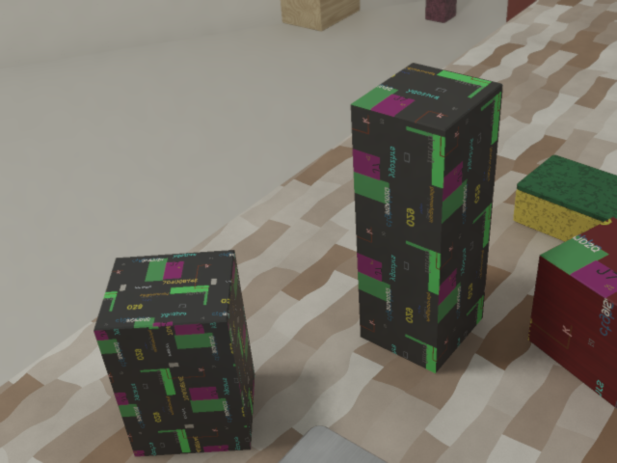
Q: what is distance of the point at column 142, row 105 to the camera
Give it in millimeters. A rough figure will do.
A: 2612mm
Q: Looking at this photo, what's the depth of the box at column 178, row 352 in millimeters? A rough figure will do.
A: 426mm
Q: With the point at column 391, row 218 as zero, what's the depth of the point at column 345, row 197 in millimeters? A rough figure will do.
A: 238mm
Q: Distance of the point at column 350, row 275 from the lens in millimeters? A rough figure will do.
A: 613mm
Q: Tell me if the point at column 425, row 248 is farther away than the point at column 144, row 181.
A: no
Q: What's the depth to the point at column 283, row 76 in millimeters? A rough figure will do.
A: 2722mm
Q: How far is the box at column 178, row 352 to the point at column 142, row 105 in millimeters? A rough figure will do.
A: 2300mm
